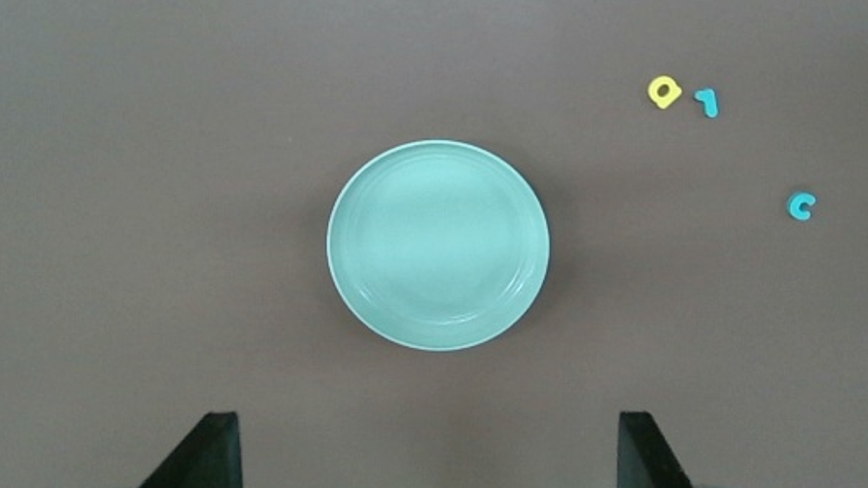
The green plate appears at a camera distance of 23.2 inches.
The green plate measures 7.7 inches across.
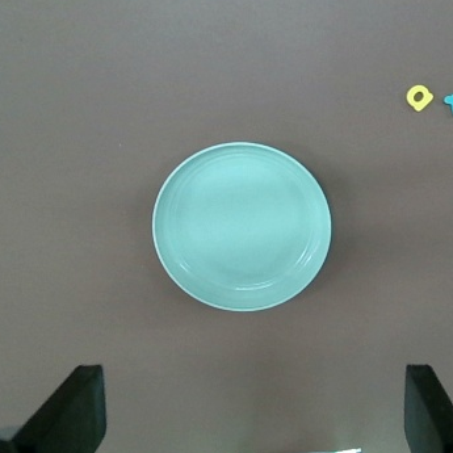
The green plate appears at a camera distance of 22.9 inches.
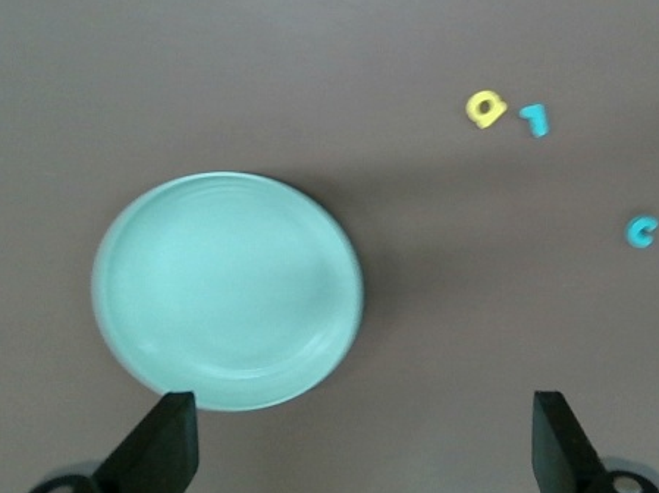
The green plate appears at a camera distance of 17.8 inches.
